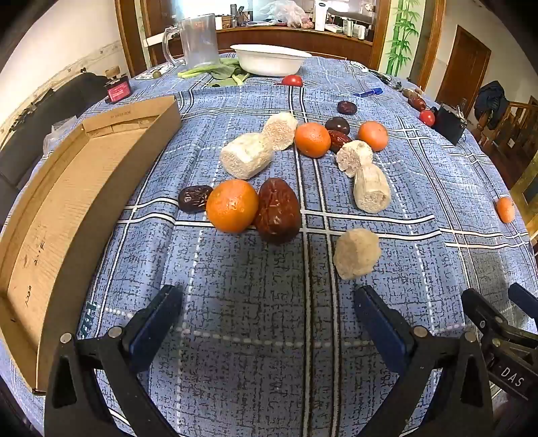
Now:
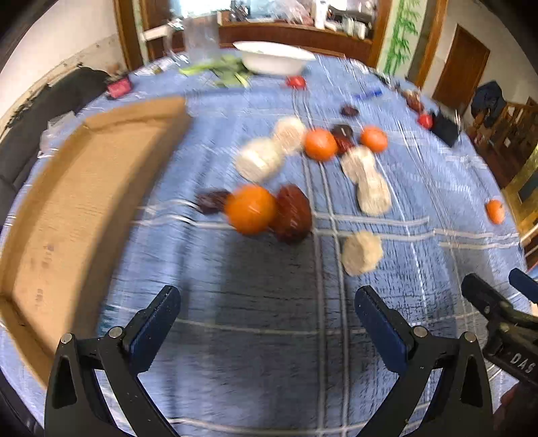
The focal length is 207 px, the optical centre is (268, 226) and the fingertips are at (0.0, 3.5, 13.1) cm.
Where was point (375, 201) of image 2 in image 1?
[373, 197]
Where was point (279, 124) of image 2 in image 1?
[271, 120]
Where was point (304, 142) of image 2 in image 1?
[296, 137]
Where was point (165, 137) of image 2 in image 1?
[154, 137]
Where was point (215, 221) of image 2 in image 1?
[195, 219]
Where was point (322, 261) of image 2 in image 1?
[311, 263]
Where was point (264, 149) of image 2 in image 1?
[251, 144]
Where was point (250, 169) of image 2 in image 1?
[236, 166]
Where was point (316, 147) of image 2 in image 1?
[308, 141]
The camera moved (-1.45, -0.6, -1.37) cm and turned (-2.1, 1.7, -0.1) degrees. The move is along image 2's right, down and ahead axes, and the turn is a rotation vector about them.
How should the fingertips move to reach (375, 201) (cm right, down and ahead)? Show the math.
In image 1: (373, 197)
Lens distortion: too large to triangulate
Estimated depth ≈ 14.5 cm
Right of the camera ≈ 8.4 cm
Down from the camera ≈ -1.9 cm
Offset = (right, down, depth) − fingertips = (8.4, -1.9, 14.5) − (0.0, 3.5, 13.1) = (8.4, -5.4, 1.4) cm
If I closed now, would that point be between the fingertips? no
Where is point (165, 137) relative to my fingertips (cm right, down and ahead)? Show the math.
In image 1: (154, 137)
Lens distortion: too large to triangulate
Estimated depth ≈ 16.7 cm
Right of the camera ≈ -9.8 cm
Down from the camera ≈ -8.4 cm
Offset = (right, down, depth) − fingertips = (-9.8, -8.4, 16.7) − (0.0, 3.5, 13.1) = (-9.8, -11.9, 3.6) cm
If I closed now, would that point be between the fingertips? no
